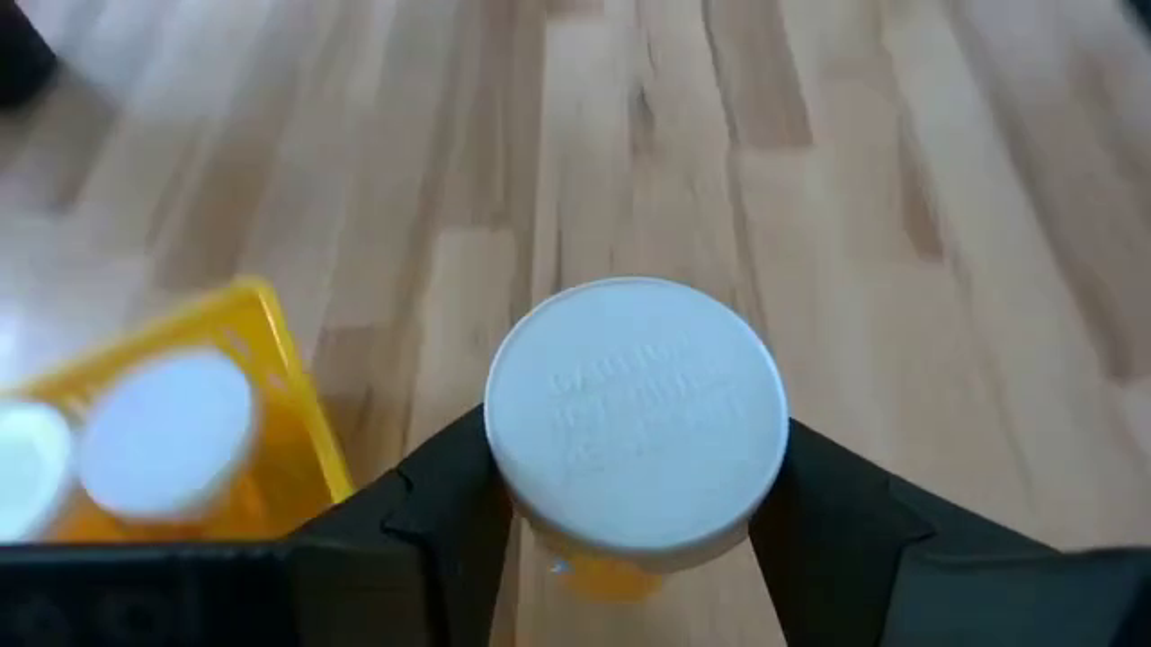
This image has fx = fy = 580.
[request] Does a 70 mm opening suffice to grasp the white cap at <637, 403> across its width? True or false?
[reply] true
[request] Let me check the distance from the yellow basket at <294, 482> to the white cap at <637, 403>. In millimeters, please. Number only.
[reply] 166
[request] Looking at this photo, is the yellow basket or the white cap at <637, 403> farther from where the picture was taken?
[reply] yellow basket
